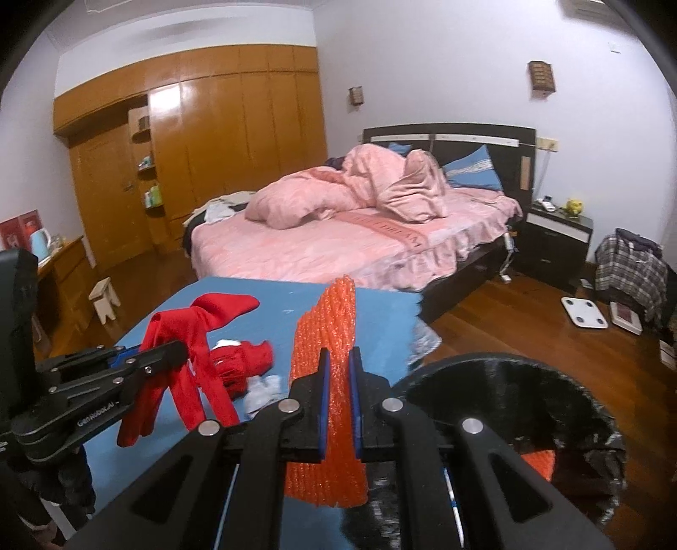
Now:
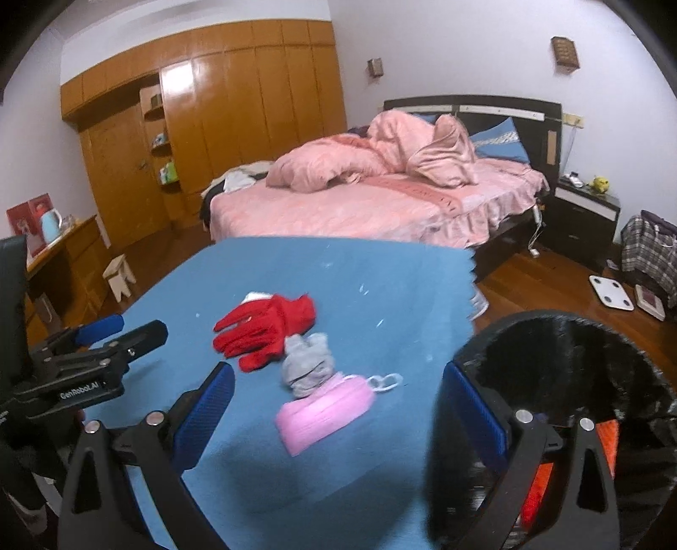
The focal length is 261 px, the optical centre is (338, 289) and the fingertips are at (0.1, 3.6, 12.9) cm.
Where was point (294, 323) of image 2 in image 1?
[255, 366]
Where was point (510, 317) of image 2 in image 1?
[440, 362]
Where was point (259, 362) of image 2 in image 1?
[228, 397]
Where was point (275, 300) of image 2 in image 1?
[241, 346]
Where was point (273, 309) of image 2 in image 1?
[239, 354]
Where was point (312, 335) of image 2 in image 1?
[268, 377]
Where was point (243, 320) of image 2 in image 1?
[215, 363]
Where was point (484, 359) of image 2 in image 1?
[405, 400]
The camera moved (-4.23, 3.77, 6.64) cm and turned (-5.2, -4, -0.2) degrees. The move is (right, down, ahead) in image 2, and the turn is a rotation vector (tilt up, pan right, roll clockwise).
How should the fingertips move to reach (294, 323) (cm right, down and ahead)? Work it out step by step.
Same point in image 1: (255, 366)
Lens distortion: too large to triangulate
Depth by eye ≈ 28.7 cm
Right of the camera = (x - centre x) × depth / focal length = (294 - 338) × 28.7 / 261 = -4.8 cm
Down from the camera = (y - centre y) × depth / focal length = (323 - 289) × 28.7 / 261 = 3.7 cm
From the fingertips = (right, down, depth) - fingertips = (-4.8, 3.7, 28.7) - (0.1, 3.6, 12.9) = (-4.9, 0.1, 15.8) cm
If I closed now, would that point be between the fingertips? no
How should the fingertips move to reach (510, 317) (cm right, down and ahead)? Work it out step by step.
Same point in image 1: (440, 362)
Lens distortion: too large to triangulate
Depth by eye ≈ 25.9 cm
Right of the camera ≈ 20.5 cm
Down from the camera ≈ 3.3 cm
From the fingertips = (right, down, depth) - fingertips = (20.5, 3.3, 25.9) - (0.1, 3.6, 12.9) = (20.4, -0.3, 13.0) cm
If I closed now, would that point be between the fingertips? no
